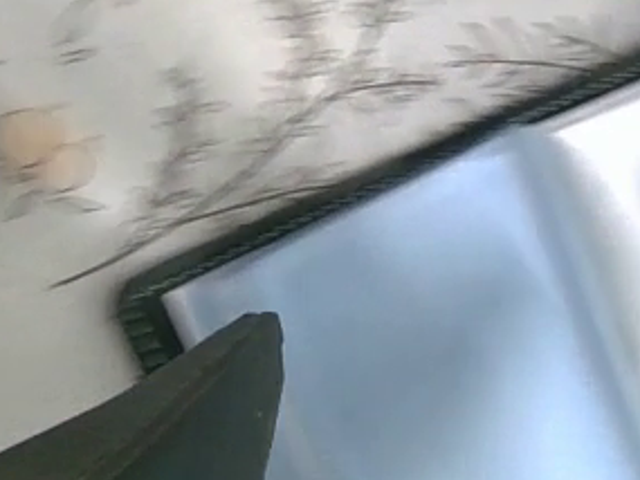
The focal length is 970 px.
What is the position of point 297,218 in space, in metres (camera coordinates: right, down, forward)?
(-0.003, -0.004, 0.181)

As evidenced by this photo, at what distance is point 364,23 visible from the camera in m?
0.18

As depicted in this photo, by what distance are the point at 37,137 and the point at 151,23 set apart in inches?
1.07

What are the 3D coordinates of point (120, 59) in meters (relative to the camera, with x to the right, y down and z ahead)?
(-0.033, -0.031, 0.173)

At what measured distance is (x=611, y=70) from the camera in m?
0.19

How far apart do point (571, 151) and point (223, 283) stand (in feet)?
0.23

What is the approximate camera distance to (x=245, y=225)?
180 millimetres

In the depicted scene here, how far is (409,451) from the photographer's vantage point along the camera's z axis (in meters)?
0.18

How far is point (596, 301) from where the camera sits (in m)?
0.19

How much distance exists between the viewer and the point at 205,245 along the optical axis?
17.8cm

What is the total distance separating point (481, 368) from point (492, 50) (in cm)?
6.3

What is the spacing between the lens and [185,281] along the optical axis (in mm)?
177

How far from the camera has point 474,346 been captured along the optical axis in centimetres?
18.5

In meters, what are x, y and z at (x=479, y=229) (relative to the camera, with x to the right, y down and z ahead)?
(0.031, -0.002, 0.183)

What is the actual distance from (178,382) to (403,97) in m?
0.09

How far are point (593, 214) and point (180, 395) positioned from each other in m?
0.11

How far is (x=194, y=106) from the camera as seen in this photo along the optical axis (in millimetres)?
176

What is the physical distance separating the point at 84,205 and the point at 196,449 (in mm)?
74
